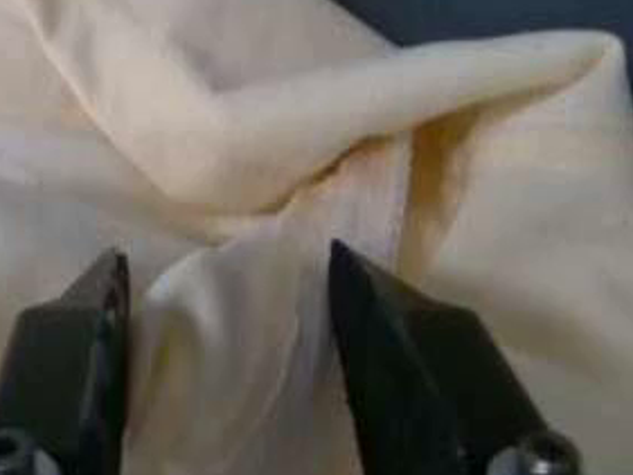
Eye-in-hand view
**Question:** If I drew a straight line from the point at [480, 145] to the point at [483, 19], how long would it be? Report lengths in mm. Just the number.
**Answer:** 34

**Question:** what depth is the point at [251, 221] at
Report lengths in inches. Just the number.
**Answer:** 6.1

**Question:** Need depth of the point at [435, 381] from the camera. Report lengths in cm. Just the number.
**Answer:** 10.6

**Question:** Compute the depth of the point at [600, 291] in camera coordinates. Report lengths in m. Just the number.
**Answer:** 0.142

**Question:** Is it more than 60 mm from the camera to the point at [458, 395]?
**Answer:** yep

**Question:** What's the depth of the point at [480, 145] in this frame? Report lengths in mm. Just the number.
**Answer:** 154

